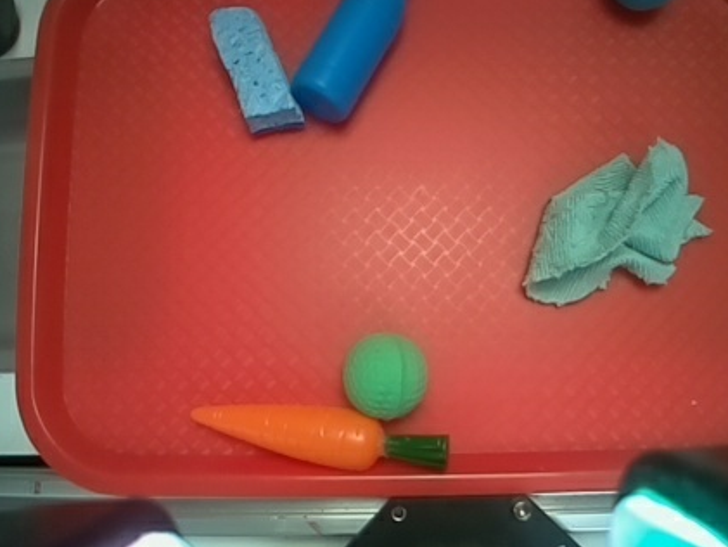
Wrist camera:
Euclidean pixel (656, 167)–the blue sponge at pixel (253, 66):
8 inches
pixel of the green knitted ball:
(386, 376)
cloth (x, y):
(613, 227)
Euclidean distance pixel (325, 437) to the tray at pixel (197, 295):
4 inches
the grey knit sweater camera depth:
no grey knit sweater visible
